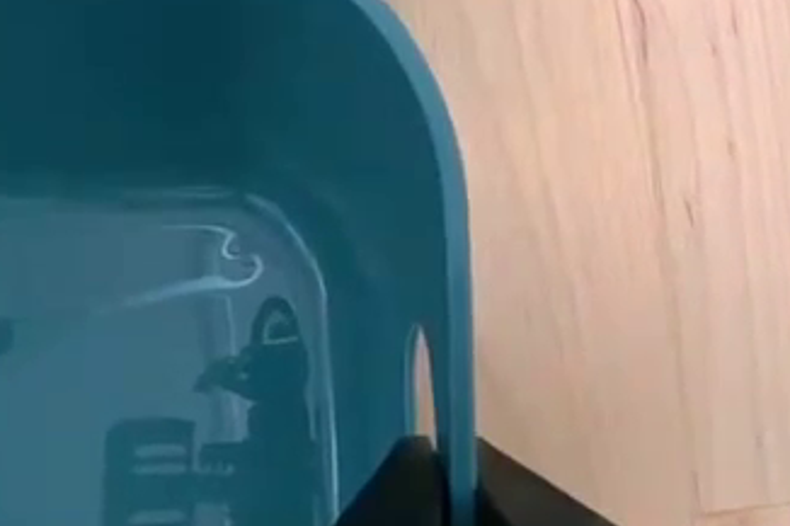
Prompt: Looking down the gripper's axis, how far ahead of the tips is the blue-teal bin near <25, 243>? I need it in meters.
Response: The blue-teal bin near <25, 243> is 0.057m ahead.

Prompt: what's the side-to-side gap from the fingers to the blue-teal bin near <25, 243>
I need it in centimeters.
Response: Looks like 7.8cm to the left.

